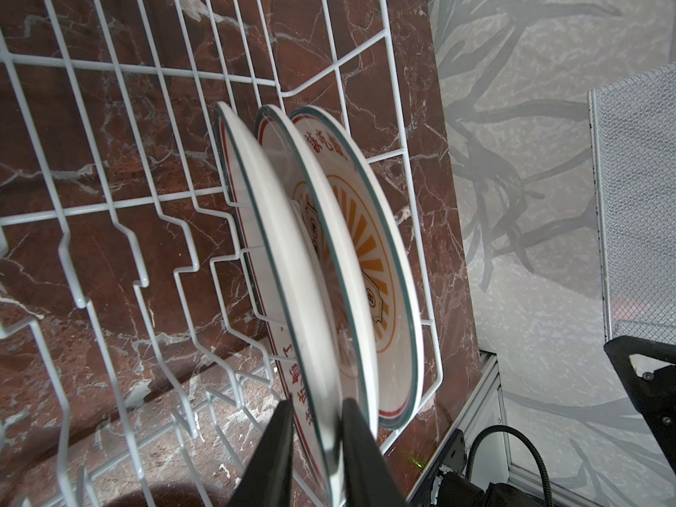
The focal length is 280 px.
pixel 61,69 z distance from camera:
17 cm
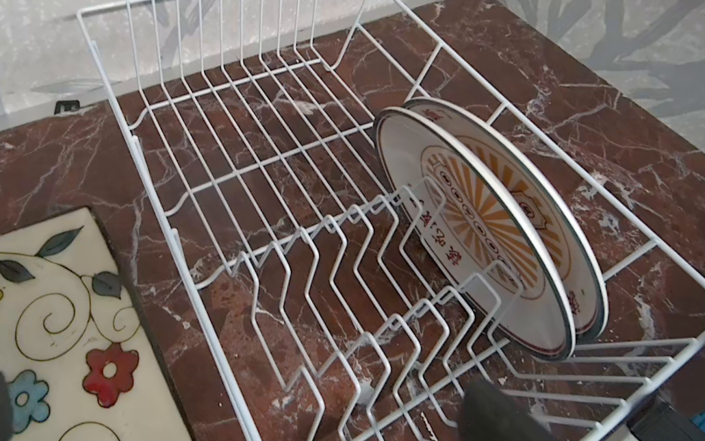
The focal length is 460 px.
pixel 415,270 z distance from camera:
47 cm
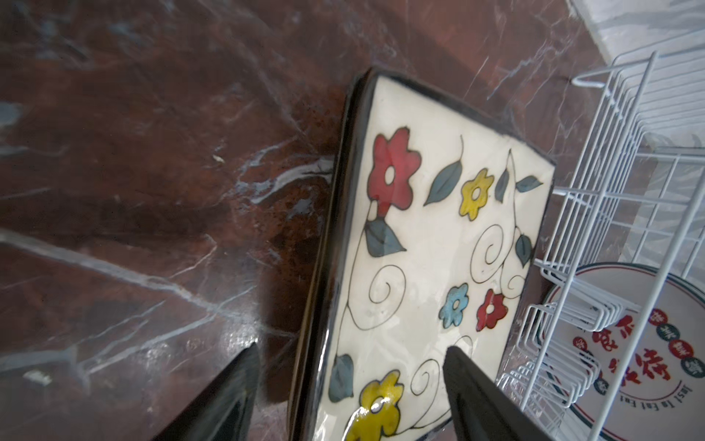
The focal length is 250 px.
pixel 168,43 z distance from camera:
9 cm
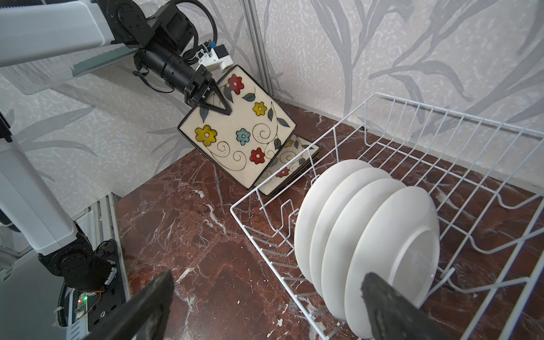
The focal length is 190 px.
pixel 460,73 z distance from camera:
38 cm
